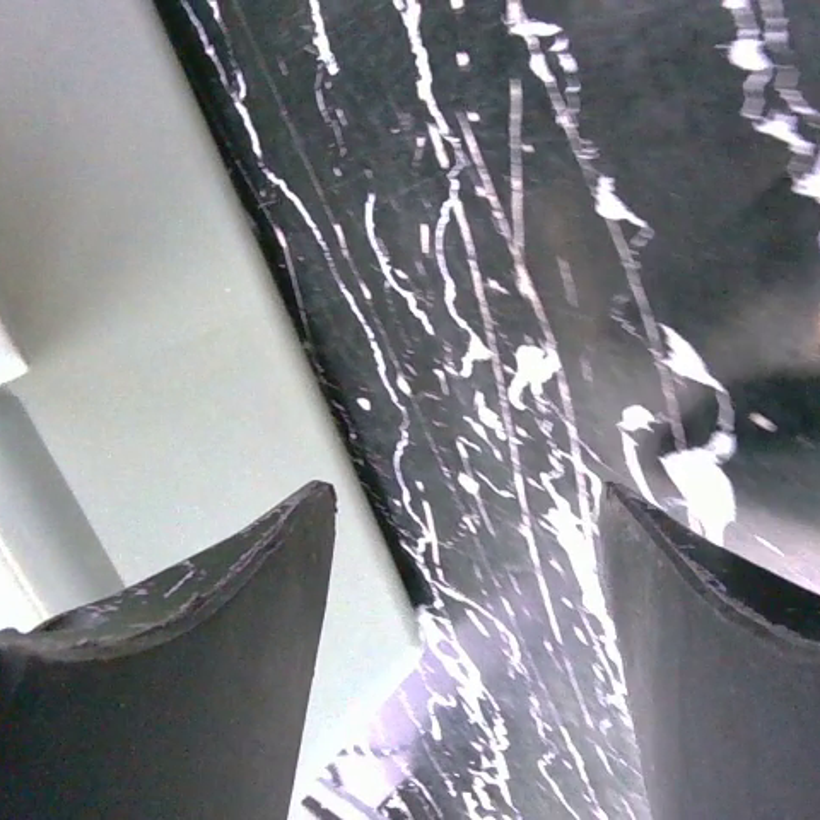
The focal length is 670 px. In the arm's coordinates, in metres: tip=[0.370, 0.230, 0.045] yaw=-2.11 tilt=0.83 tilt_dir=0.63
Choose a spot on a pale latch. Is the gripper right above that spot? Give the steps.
Pale latch: at (29, 496)
Spot straight below the gripper: (565, 440)
Error right in the picture ≈ -0.086 m
Error up in the picture ≈ -0.007 m
Picture right, in the arm's axes = (cos(yaw), sin(yaw)) = (cos(-2.11), sin(-2.11)) = (-0.513, -0.858)
Picture up, in the arm's axes = (-sin(yaw), cos(yaw)) = (0.858, -0.513)
Move = error right · picture right + error up · picture up = -0.086 · (-0.513, -0.858) + (-0.007) · (0.858, -0.513) = (0.038, 0.077) m
Target = tip + move = (0.370, 0.230) + (0.038, 0.077) = (0.408, 0.307) m
Distance to move = √(0.038² + 0.077²) = 0.086 m
Lined up (within 0.02 m)? 0.086 ≥ 0.02, so no
